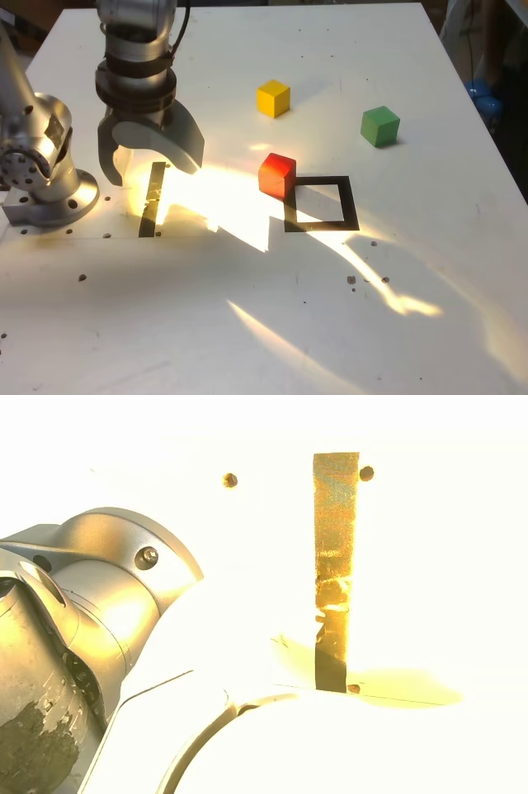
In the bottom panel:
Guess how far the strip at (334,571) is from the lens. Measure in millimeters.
It's 173 mm away.
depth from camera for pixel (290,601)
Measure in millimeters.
About 190 mm from the camera.
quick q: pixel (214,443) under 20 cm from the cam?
Yes
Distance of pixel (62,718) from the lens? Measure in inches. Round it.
That's 5 in.
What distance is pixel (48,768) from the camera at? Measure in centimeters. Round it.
Approximately 12 cm.
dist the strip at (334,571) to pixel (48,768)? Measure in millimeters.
Roughly 154 mm.
